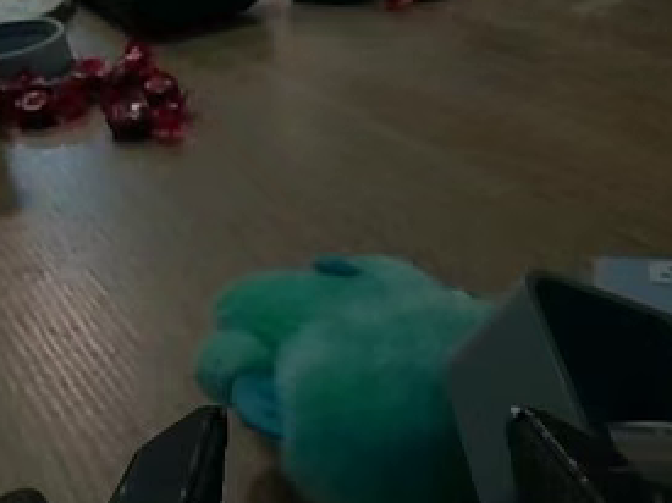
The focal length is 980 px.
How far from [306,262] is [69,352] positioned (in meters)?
0.089

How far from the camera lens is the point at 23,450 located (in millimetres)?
273

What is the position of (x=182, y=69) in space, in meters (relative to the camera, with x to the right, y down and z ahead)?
(-0.089, -0.104, 0.564)

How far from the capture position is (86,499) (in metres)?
0.251

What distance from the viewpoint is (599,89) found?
0.459m

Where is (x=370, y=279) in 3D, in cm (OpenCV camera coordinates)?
(0.8, 0.7, 24.7)

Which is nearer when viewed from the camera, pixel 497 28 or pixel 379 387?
pixel 379 387

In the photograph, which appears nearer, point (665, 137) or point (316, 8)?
point (665, 137)

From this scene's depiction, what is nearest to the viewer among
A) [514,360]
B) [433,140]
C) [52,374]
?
[514,360]

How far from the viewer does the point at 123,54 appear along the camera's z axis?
0.559 m

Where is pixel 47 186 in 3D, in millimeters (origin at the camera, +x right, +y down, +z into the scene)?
(-130, -29, 437)

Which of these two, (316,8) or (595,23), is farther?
(316,8)

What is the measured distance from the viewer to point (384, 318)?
224 millimetres

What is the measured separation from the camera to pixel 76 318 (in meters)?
0.334

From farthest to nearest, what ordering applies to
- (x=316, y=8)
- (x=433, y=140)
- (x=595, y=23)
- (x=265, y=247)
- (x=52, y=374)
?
(x=316, y=8) > (x=595, y=23) > (x=433, y=140) > (x=265, y=247) > (x=52, y=374)

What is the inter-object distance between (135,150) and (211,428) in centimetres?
37.8

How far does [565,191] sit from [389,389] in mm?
187

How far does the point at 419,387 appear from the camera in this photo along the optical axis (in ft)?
0.683

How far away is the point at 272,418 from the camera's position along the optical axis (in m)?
0.219

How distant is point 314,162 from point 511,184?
0.292ft

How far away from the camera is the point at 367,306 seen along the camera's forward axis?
229 millimetres

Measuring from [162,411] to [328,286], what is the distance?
2.79 inches

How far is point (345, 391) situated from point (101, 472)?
0.287 feet
